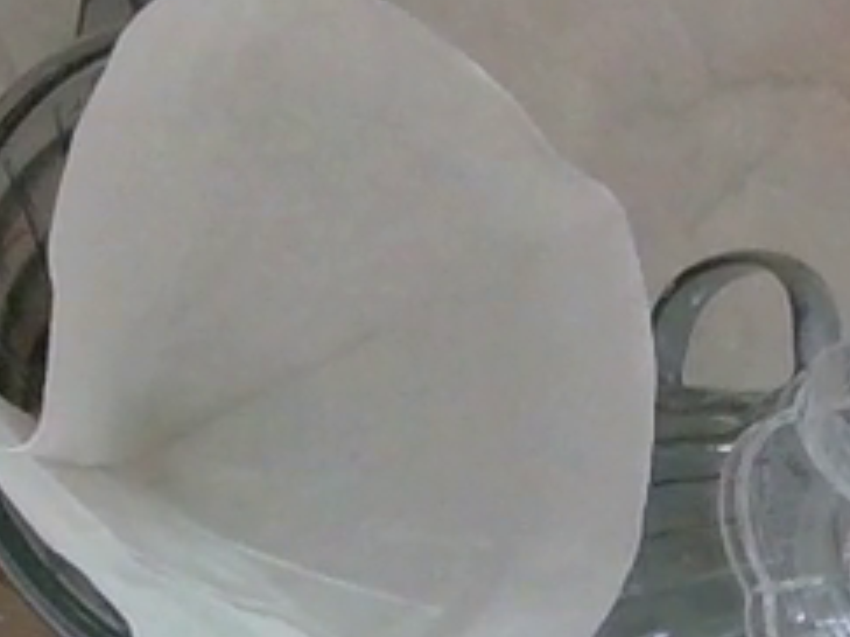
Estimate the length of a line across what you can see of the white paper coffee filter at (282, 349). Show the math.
Real size: about 9.1 cm
Opposite edges: (58, 200), (623, 577)
Size in the image = sqrt((623 - 58)^2 + (577 - 200)^2) = 679 px
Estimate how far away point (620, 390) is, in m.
0.20
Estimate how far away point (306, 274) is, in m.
0.23
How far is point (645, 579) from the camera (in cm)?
33.3
